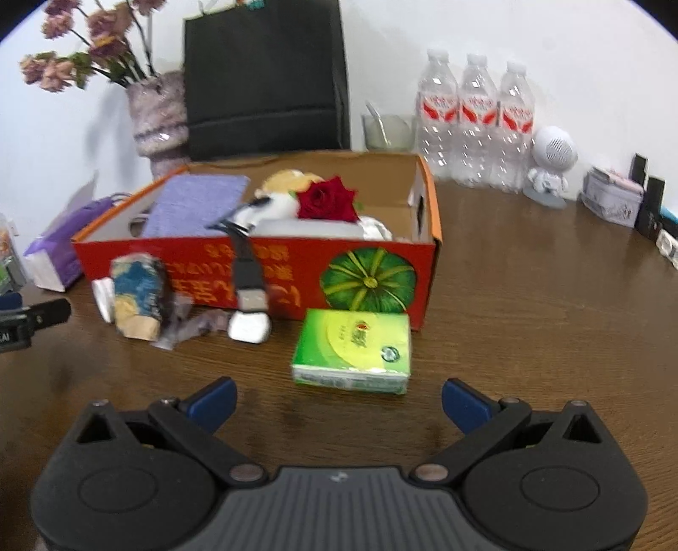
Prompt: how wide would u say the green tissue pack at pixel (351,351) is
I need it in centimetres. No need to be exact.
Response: 7 cm

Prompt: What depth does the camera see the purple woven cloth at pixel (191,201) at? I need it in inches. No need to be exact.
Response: 11 in

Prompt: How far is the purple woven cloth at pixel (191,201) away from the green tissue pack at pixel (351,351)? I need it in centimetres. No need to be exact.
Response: 23 cm

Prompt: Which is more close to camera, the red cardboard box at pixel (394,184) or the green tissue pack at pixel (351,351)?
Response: the green tissue pack

